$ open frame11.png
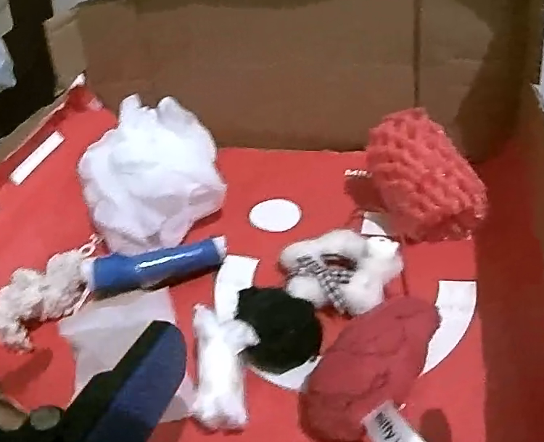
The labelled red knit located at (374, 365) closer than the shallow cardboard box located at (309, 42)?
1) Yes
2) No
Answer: 1)
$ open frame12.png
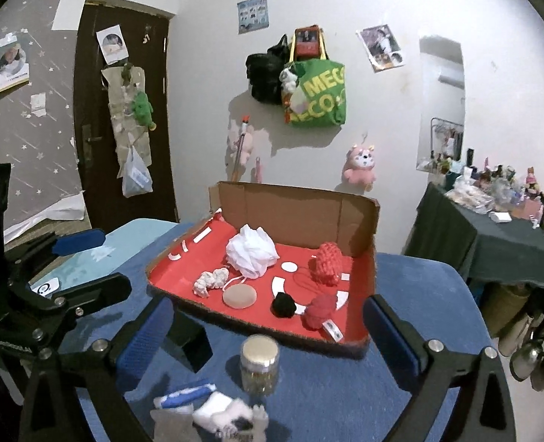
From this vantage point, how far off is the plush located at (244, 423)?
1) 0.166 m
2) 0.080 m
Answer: 1)
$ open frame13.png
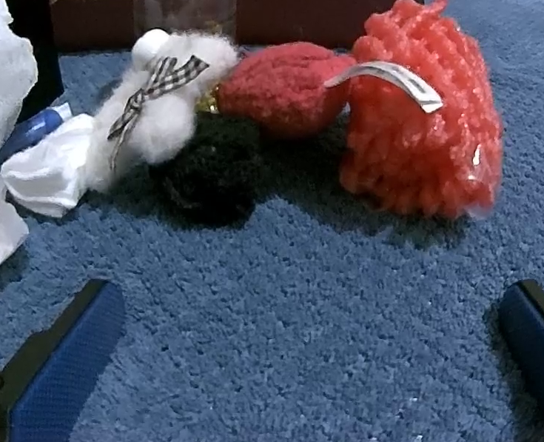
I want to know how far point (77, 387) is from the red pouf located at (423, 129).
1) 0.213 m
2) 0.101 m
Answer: 2)
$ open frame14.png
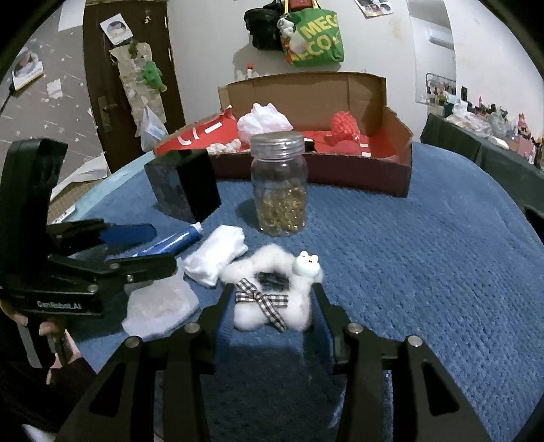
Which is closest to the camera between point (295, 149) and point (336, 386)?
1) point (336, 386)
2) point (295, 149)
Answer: 1)
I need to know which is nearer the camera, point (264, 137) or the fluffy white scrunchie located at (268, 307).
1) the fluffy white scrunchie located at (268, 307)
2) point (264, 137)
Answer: 1)
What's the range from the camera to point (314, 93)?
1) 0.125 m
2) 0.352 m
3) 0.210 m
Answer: 2)
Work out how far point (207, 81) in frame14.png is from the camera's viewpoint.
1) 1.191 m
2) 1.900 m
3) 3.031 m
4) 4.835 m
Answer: 1)
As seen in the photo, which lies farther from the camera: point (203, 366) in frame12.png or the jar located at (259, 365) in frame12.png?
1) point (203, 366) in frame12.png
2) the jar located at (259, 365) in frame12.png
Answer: 1)
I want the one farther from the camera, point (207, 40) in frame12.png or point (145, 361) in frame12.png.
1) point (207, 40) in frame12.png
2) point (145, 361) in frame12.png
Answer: 1)
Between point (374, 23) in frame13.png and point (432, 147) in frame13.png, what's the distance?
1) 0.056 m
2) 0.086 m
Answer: 1)
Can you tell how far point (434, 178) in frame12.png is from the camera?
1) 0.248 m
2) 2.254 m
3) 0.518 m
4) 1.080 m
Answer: 4)
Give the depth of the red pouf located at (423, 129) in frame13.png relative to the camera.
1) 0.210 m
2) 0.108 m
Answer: 2)
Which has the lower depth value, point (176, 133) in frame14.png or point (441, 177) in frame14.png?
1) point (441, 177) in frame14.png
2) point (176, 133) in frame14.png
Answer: 1)
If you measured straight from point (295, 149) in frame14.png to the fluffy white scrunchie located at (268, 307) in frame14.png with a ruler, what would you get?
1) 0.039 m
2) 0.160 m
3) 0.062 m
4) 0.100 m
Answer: 4)
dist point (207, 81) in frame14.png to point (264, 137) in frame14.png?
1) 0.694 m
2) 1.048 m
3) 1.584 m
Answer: 3)
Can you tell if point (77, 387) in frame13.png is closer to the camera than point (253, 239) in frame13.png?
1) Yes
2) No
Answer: 1)
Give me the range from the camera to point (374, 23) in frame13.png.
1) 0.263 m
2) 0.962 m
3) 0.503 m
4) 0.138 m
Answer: 4)
